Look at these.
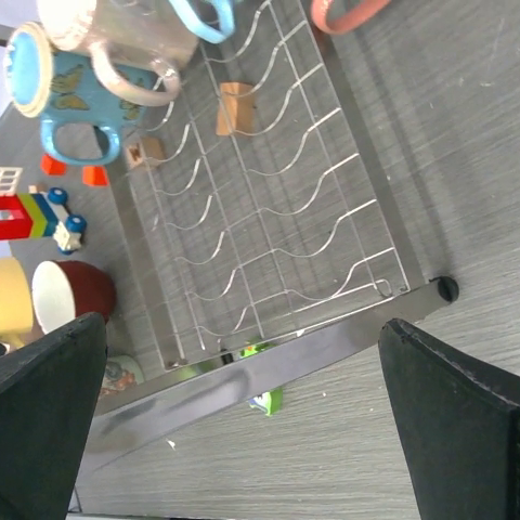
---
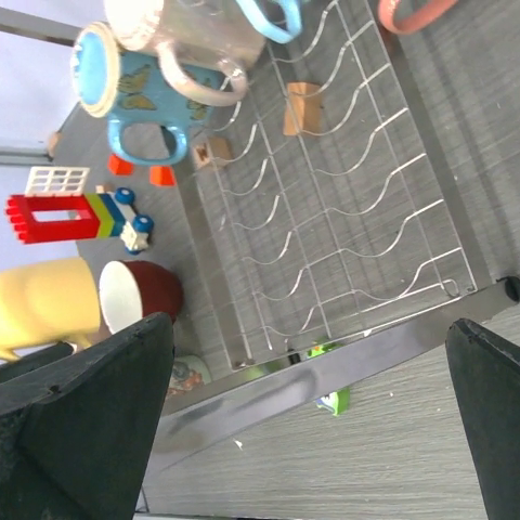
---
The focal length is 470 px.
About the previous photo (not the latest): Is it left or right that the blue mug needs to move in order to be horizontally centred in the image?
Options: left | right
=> right
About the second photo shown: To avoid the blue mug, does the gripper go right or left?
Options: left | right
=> right
